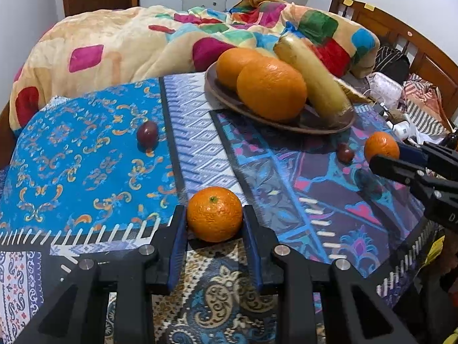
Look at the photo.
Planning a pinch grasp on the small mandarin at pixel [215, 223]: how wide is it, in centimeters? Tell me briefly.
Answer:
The real-world width of the small mandarin at pixel [215, 223] is close to 3.2 cm.
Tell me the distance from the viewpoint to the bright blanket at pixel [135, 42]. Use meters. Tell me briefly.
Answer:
The distance between the lens and the bright blanket at pixel [135, 42] is 0.410 m.
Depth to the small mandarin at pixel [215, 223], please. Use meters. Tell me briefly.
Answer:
Looking through the camera, the small mandarin at pixel [215, 223] is about 0.106 m away.
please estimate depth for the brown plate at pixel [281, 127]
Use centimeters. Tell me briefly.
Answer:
The distance between the lens and the brown plate at pixel [281, 127] is 17.1 cm.
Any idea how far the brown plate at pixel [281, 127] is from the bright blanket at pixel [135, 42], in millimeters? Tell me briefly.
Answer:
Straight-line distance, the brown plate at pixel [281, 127] to the bright blanket at pixel [135, 42]: 432 mm.
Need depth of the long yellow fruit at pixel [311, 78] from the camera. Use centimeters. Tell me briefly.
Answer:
Looking through the camera, the long yellow fruit at pixel [311, 78] is about 17.2 cm away.
